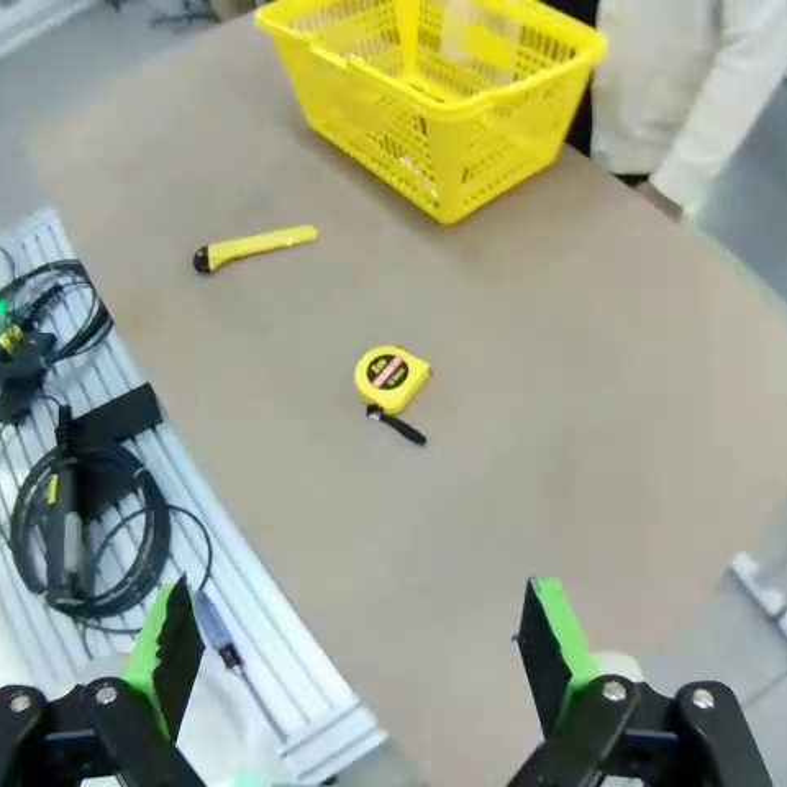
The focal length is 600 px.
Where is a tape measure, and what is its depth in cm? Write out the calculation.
Position in the image: (391, 376)
Opposite edges: (388, 426), (394, 346)
Span in the image = sqrt((394 - 388)**2 + (426 - 346)**2) = 80 px
Real span ~ 7.7 cm
Depth = focal length * real span / span in the image = 600 * 7.7 / 80 = 57.8 cm
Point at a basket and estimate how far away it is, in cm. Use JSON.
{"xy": [453, 105], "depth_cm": 45.8}
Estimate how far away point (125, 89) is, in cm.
89.7
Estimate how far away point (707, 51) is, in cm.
55.7
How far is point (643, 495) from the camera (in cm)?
48.2
